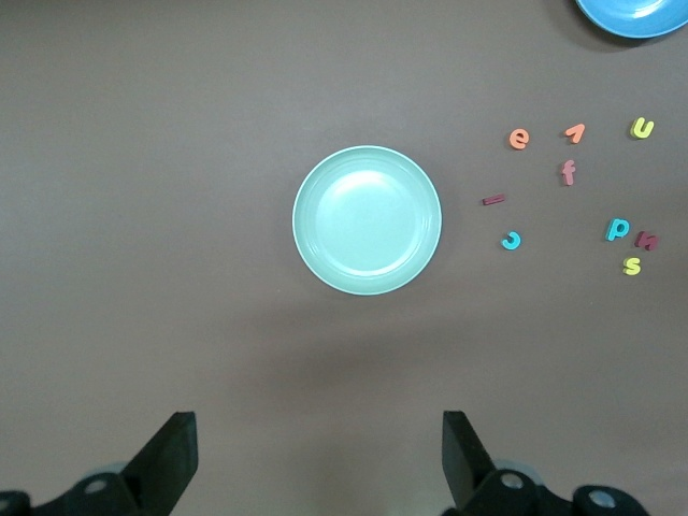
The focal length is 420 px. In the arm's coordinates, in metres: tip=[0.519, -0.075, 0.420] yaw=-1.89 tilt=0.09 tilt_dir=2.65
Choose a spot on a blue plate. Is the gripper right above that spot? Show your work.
Blue plate: at (367, 220)
Where the gripper would land: (344, 253)
Error right in the image ≈ 0.032 m
Error up in the image ≈ 0.044 m
Image right, in the arm's axes = (cos(yaw), sin(yaw)) = (cos(-1.89), sin(-1.89)) = (-0.314, -0.949)
Image up, in the arm's axes = (-sin(yaw), cos(yaw)) = (0.949, -0.314)
Move = error right × image right + error up × image up = 0.032 × (-0.314, -0.949) + 0.044 × (0.949, -0.314) = (0.032, -0.044) m
New position = tip + move = (0.519, -0.075) + (0.032, -0.044) = (0.551, -0.119) m
Length of the move = √(0.032² + (-0.044)²) = 0.054 m
Lined up (within 0.02 m)? 0.054 ≥ 0.02, so no
